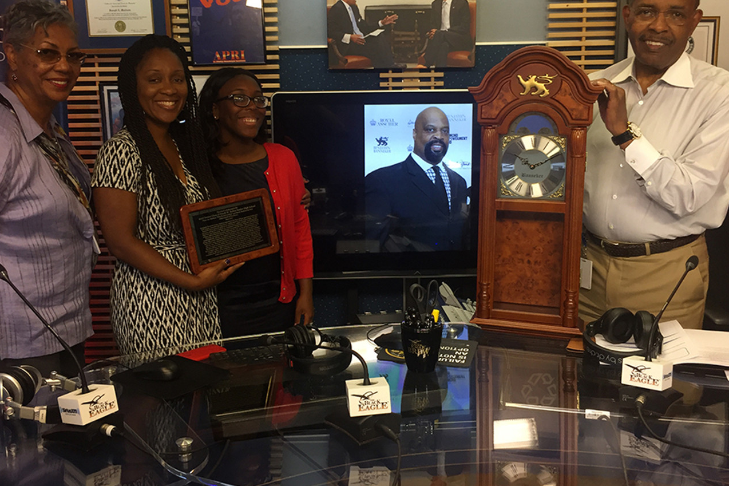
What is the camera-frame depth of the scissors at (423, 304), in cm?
179.9
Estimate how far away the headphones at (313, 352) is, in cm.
186.8
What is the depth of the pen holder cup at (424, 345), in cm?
179.5
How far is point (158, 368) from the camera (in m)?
1.782
